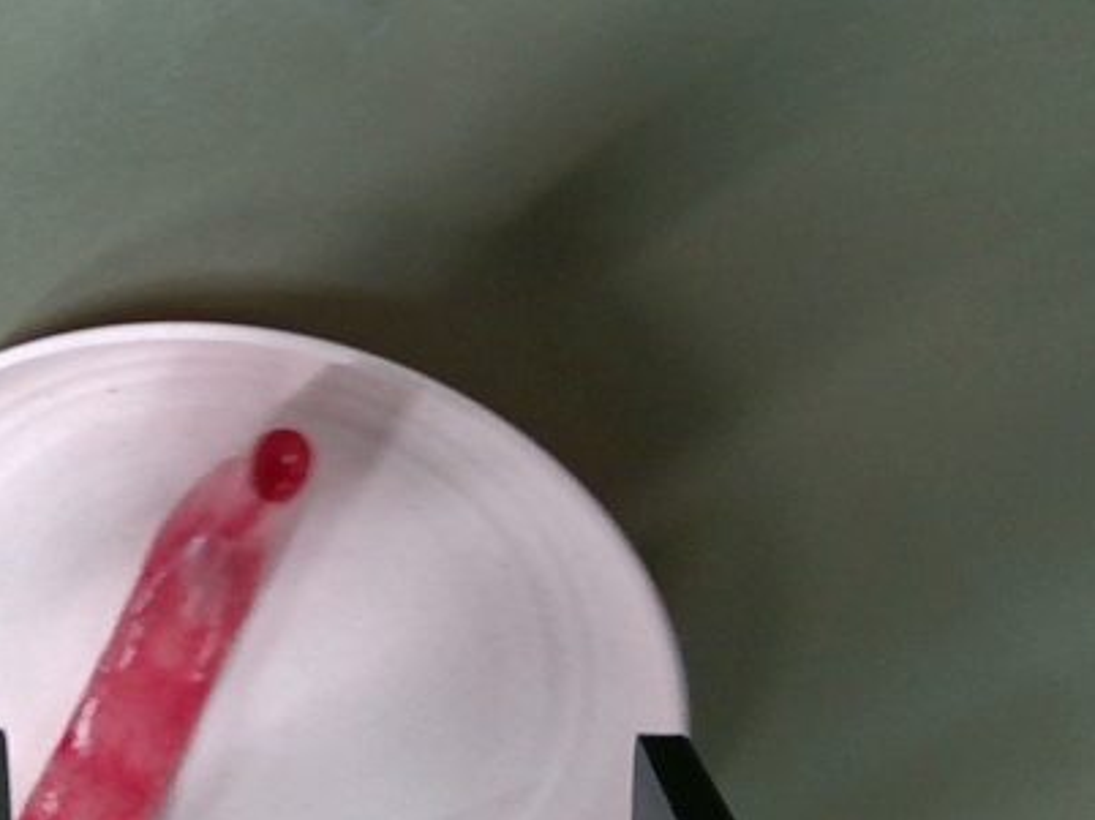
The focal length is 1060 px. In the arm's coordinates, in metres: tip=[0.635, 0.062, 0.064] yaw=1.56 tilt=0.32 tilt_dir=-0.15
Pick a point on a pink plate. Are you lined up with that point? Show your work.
Pink plate: pixel (467, 592)
Going straight down, the gripper lands at: (356, 535)
Gap right in the image ≈ 0.023 m
Gap up in the image ≈ -0.014 m
Image right, in the arm's axes = (cos(yaw), sin(yaw)) = (cos(1.56), sin(1.56)) = (0.011, 1.000)
Image up, in the arm's axes = (-sin(yaw), cos(yaw)) = (-1.000, 0.011)
Move = gap right × image right + gap up × image up = 0.023 × (0.011, 1.000) + (-0.014) × (-1.000, 0.011) = (0.014, 0.023) m
Target = tip + move = (0.635, 0.062) + (0.014, 0.023) = (0.649, 0.085) m
Distance to move = √(0.014² + 0.023²) = 0.027 m
Lined up (within 0.02 m)? 0.027 ≥ 0.02, so no
